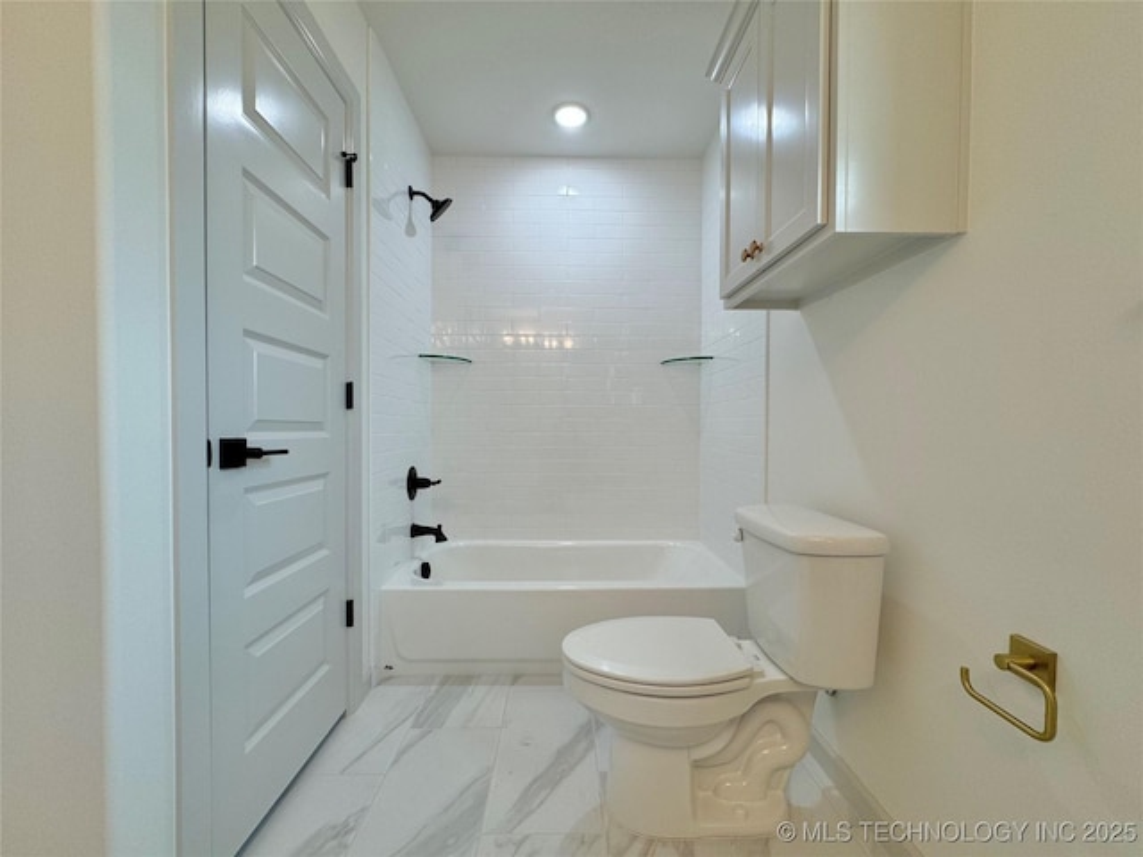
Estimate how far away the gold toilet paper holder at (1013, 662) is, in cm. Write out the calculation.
Endpoints: (1024, 636), (1024, 734)
Physical span ≈ 15.8 cm
Span in pixels = 734 - 636 = 98 px
Focal length ≈ 480 px
Depth = focal length · physical span / span in pixels = 480 · 15.8 / 98 = 77.4 cm
